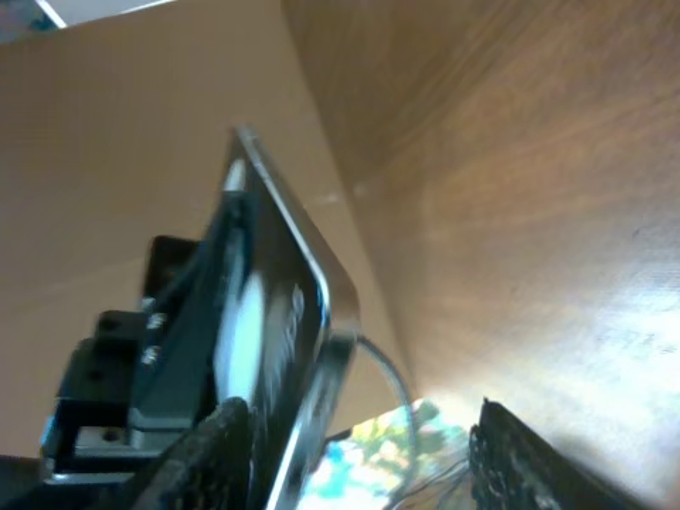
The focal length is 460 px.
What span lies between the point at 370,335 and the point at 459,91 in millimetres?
563

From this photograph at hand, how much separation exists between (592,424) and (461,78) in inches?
10.64

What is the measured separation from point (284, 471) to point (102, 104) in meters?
0.852

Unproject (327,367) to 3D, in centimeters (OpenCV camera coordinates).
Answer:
(-0.2, 2.0, 8.0)

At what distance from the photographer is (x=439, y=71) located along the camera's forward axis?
0.368 m

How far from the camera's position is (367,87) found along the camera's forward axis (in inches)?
21.49

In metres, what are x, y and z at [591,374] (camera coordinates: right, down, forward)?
(0.170, 0.081, 0.300)

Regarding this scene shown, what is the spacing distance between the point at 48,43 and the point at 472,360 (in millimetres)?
826

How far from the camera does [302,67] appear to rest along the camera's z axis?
2.744ft

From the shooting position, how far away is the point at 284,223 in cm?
11.4

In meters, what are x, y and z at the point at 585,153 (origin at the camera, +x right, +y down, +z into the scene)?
(0.134, -0.055, 0.242)

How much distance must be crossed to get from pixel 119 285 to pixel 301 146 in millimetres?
389

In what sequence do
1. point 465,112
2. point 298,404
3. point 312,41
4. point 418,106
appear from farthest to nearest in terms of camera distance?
point 312,41
point 418,106
point 465,112
point 298,404

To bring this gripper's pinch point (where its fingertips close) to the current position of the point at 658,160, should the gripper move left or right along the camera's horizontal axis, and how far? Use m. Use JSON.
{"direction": "right", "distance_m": 0.139}

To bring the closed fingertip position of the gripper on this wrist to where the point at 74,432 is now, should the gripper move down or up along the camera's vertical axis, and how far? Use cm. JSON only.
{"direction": "down", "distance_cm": 2.9}

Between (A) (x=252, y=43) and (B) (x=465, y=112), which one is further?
(A) (x=252, y=43)

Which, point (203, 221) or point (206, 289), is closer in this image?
point (206, 289)

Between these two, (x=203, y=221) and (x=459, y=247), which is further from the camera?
(x=203, y=221)

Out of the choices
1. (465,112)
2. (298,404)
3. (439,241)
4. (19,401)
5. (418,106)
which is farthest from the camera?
(19,401)

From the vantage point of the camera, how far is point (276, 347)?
0.329ft

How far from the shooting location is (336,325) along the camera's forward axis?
0.080 meters

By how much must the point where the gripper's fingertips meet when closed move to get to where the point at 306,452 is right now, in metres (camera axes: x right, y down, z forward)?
(-0.012, 0.002, -0.009)

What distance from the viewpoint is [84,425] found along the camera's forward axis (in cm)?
17.2

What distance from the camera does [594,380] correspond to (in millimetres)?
299

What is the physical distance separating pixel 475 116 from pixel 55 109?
0.732 m

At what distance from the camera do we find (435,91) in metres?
0.387

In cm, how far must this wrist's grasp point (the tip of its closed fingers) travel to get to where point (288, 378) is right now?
1.9
